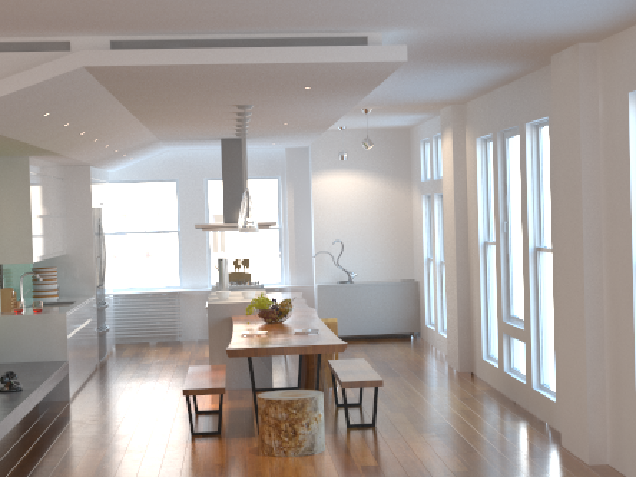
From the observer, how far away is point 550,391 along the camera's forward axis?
9.78 metres

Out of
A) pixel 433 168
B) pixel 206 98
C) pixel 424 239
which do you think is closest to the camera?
pixel 206 98

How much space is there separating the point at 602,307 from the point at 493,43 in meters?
1.82

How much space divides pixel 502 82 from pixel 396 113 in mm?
3356

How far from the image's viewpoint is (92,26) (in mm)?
6822

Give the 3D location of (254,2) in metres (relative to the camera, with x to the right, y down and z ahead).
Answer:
(-0.30, -1.14, 6.15)

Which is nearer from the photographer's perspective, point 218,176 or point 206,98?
point 206,98

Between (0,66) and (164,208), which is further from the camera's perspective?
(164,208)

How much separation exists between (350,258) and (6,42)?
9751mm

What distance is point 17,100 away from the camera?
7.45 m

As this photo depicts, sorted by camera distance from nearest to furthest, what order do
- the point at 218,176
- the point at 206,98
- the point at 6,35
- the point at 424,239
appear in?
the point at 6,35
the point at 206,98
the point at 424,239
the point at 218,176

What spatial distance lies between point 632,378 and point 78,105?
4.07 metres

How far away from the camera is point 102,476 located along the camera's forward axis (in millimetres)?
8383

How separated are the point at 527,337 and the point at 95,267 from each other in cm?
597

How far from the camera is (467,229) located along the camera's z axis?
12.7 m

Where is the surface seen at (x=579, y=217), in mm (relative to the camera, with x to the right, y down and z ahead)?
(1686, -139, 8114)

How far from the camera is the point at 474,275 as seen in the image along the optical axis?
40.8ft

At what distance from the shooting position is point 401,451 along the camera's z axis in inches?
346

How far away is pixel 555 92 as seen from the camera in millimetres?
8628

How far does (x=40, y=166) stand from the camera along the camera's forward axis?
12.5 metres

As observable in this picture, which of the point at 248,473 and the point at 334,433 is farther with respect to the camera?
the point at 334,433

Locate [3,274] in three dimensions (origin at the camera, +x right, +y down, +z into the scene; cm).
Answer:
(-306, 35, 1259)

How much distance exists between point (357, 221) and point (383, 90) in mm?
5694
